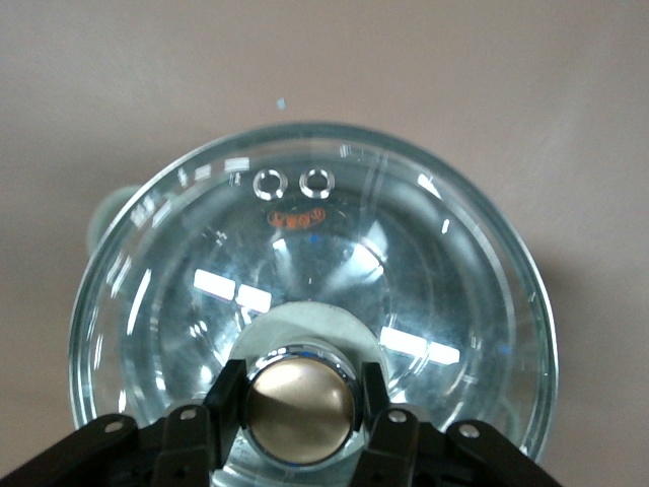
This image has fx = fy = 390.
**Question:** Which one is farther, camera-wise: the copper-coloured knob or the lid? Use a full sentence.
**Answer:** Between the copper-coloured knob and the lid, the object deeper in the scene is the lid.

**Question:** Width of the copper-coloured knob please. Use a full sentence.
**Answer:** The real width of the copper-coloured knob is roughly 3.6 centimeters.

